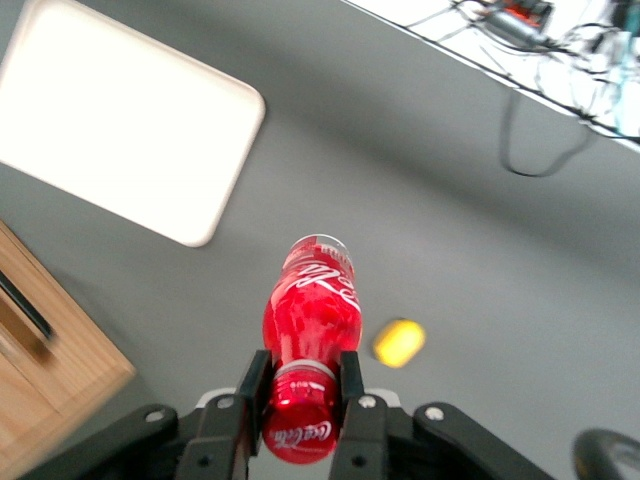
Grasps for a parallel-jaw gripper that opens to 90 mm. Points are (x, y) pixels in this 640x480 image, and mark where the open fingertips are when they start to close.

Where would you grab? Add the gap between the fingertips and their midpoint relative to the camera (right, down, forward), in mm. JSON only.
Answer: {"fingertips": [[373, 328], [421, 351]], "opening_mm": 89, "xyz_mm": [119, 162, 625]}

